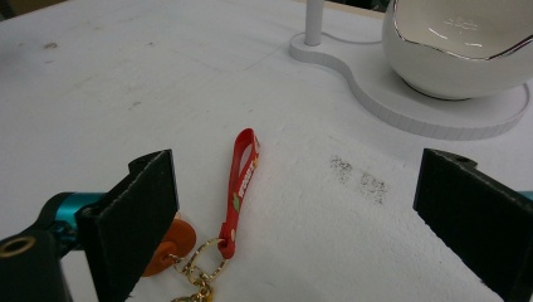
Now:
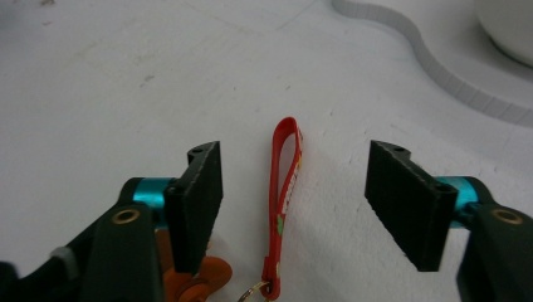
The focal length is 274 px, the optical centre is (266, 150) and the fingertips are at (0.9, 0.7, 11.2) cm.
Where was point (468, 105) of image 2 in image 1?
[386, 122]
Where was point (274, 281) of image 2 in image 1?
[229, 241]
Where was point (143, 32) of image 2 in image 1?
[134, 69]
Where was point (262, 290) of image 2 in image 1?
[218, 245]
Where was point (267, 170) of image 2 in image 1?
[228, 169]
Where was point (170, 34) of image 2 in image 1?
[156, 71]
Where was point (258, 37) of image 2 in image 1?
[229, 74]
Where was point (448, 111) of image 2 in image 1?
[372, 126]
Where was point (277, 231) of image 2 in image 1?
[234, 206]
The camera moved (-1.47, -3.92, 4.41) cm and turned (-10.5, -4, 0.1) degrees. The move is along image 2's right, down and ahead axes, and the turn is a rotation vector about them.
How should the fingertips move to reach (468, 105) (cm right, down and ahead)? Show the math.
Same point in image 1: (386, 122)
Lens distortion: small
Without the rotation = (386, 122) rotated by (10.5, 4, -0.1) degrees = (415, 67)
Parallax in x = 415 - 468 = -53 px
Pixels from centre = 415 - 266 = 149 px
Depth = (focal length × move right - pixels from centre × move ahead) / parallax = (274 × (-1.47) - 149 × 4.41) / (-53) = (-402.78 - 657.09) / (-53) = -1059.87 / (-53) = 20.0 cm
Right of the camera ≈ 14.9 cm
Down from the camera ≈ -3.4 cm
From the fingertips = (right, down, depth) - fingertips = (14.9, -3.4, 20.0) - (0.9, 0.7, 11.2) = (14.0, -4.1, 8.8) cm
Between the fingers? no
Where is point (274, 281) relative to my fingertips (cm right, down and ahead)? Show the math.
Same point in image 1: (229, 241)
Lens distortion: small
Without the rotation = (229, 241) rotated by (10.5, 4, -0.1) degrees = (250, 187)
Parallax in y = 187 - 281 = -94 px
Pixels from centre = 187 - 150 = 37 px
Depth = (focal length × move down - pixels from centre × move ahead) / parallax = (274 × (-3.92) - 37 × 4.41) / (-94) = (-1074.08 - 163.17) / (-94) = -1237.25 / (-94) = 13.2 cm
Right of the camera = (x - centre x) × depth / focal length = (274 - 266) × 13.2 / 274 = 0.4 cm
Down from the camera = (y - centre y) × depth / focal length = (281 - 150) × 13.2 / 274 = 6.3 cm
From the fingertips = (right, down, depth) - fingertips = (0.4, 6.3, 13.2) - (0.9, 0.7, 11.2) = (-0.5, 5.6, 2.0) cm
Between the fingers? no
